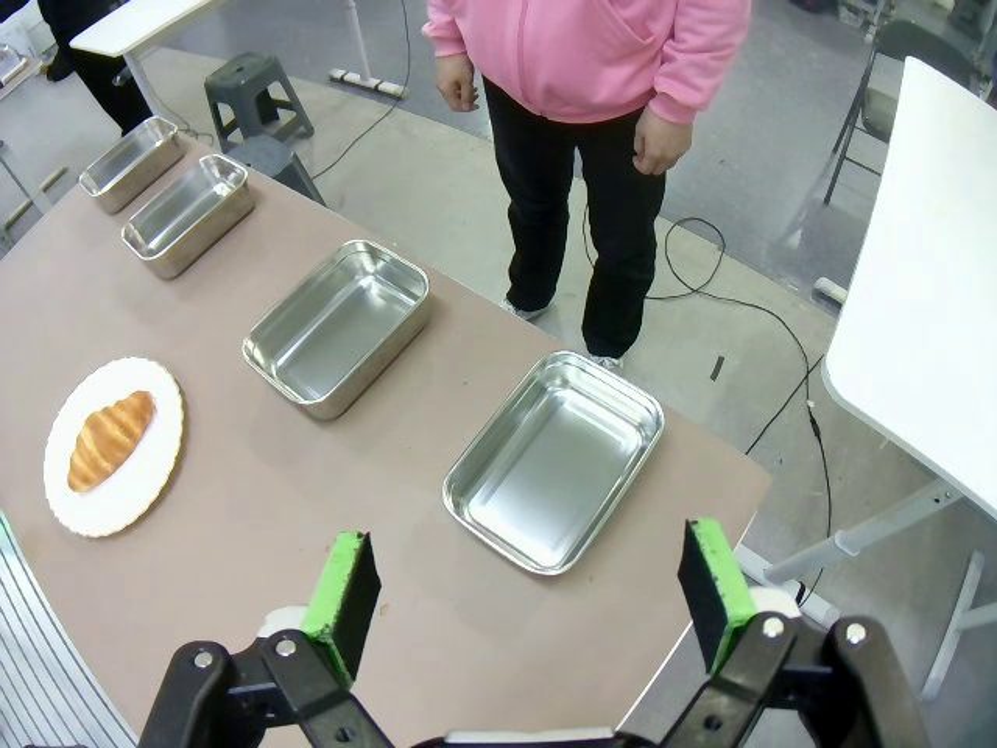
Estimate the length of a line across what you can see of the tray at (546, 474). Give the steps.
True size: about 13.0 cm
Opposite edges: (494, 417), (616, 504)
Apparent size = sqrt((616 - 494)^2 + (504 - 417)^2) = 150 px
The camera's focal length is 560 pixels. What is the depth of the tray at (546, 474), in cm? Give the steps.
Depth = focal length * true size / apparent size = 560 * 13.0 / 150 = 48.5 cm
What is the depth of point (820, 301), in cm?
168.0
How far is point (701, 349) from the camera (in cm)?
160.7
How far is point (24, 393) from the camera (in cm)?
58.8
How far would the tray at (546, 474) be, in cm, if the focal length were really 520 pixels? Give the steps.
Depth = focal length * true size / apparent size = 520 * 13.0 / 150 = 45.1 cm
